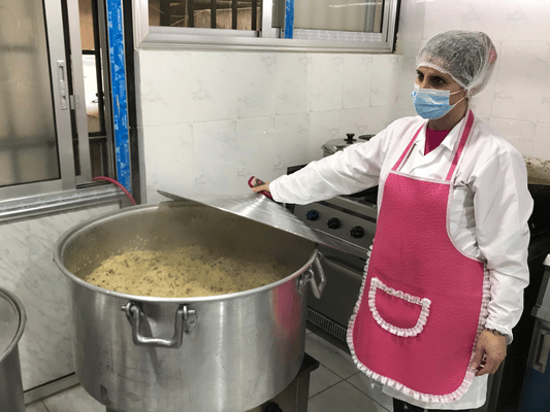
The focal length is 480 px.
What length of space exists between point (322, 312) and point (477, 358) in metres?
1.04

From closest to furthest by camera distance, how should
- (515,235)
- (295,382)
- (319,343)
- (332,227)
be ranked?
(515,235), (295,382), (332,227), (319,343)

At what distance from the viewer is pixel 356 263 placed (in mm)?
2036

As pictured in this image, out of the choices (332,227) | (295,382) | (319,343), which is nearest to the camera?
(295,382)

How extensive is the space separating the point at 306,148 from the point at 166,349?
139 centimetres

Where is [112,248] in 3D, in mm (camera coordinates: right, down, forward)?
(-578, 153, 1704)

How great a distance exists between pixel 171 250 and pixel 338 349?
1.02 m

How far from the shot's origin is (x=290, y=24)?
2204 mm

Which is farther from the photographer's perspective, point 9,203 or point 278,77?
point 278,77

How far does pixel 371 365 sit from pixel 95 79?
56.0 inches

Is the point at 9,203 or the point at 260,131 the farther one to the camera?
the point at 260,131

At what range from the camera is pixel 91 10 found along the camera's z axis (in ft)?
5.77

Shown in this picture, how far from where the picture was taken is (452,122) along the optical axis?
1.28 metres

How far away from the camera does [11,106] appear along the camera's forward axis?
5.45ft

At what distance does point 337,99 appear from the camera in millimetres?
2389

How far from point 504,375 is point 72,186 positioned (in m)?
1.72

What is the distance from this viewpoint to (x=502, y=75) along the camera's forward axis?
219 centimetres

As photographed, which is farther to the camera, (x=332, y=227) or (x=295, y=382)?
(x=332, y=227)

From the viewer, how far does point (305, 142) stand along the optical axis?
234 centimetres

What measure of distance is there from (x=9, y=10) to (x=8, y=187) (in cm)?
60

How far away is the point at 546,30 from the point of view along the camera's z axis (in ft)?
6.65

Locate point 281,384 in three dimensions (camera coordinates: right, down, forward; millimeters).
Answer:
(18, 520, 1398)

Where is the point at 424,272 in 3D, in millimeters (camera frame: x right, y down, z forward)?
(396, 176, 1286)
